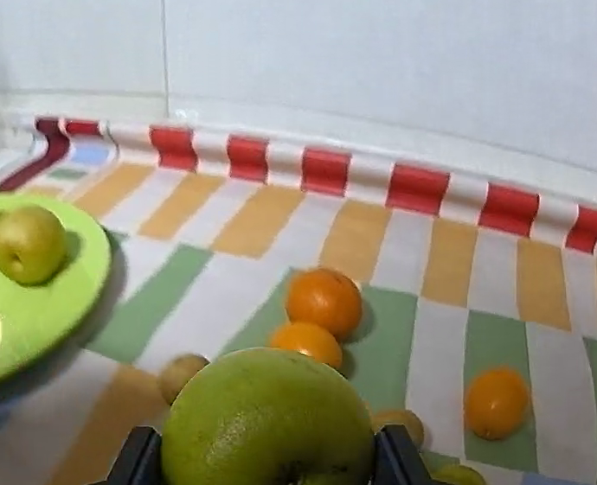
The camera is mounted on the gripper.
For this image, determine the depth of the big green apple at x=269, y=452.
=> 0.097 metres.
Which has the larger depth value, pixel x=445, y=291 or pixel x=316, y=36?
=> Pixel x=316, y=36.
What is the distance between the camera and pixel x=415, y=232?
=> 0.391 metres.
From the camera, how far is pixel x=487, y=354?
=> 0.286 metres.
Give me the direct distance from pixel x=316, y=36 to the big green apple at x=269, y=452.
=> 0.361 metres.
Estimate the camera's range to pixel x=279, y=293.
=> 0.322 metres.
